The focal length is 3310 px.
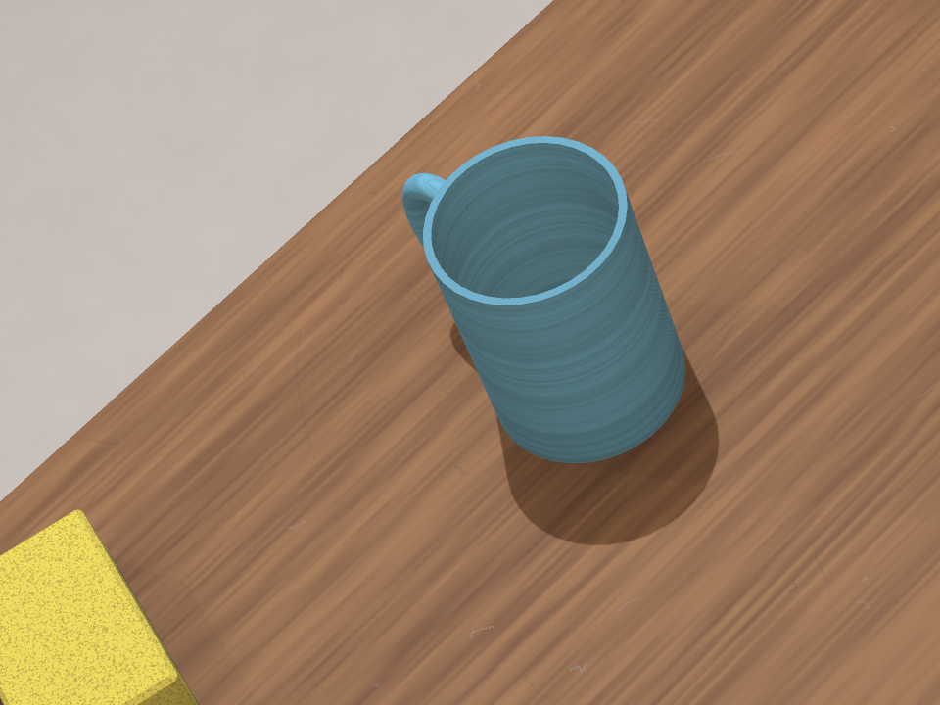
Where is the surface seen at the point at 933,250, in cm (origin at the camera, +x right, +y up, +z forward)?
(17.1, 3.8, 122.4)

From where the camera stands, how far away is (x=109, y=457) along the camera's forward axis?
4.158 feet

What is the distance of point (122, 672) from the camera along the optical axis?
1165 millimetres

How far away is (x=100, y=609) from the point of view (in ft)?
3.881

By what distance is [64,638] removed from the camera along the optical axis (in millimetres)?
1180

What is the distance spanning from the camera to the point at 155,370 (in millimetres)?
1286

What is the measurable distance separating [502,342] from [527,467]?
78 millimetres

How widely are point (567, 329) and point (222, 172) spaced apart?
1314mm

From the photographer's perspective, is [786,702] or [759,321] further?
[759,321]

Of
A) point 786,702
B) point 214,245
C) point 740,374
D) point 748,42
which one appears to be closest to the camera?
point 786,702

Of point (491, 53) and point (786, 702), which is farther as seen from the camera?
point (491, 53)

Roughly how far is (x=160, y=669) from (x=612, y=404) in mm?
186

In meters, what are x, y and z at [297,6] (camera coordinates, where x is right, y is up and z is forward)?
(-0.131, 0.263, 2.512)

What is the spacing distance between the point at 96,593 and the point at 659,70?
312mm

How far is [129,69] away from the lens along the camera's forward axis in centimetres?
252.0

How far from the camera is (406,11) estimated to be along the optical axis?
248.0 centimetres

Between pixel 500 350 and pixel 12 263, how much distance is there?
4.351 feet

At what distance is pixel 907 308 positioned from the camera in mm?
1212

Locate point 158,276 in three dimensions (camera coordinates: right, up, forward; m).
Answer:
(-0.226, 0.055, 2.393)

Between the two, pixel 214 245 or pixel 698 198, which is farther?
pixel 214 245

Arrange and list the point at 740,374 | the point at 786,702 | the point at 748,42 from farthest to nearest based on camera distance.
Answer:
the point at 748,42, the point at 740,374, the point at 786,702

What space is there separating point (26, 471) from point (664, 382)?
1187 mm

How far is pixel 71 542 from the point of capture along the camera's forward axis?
1203mm
